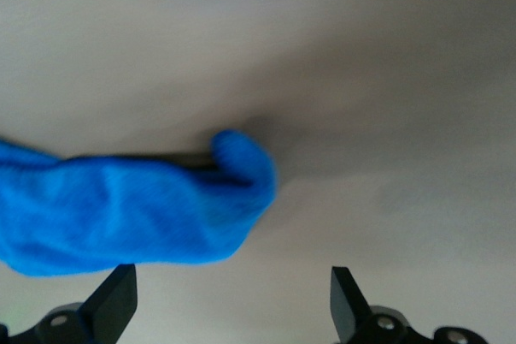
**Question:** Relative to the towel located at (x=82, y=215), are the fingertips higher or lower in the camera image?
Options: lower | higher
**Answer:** lower

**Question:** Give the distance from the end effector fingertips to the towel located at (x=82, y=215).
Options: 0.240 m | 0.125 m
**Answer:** 0.125 m

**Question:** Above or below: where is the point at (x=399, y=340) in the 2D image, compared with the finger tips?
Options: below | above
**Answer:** below

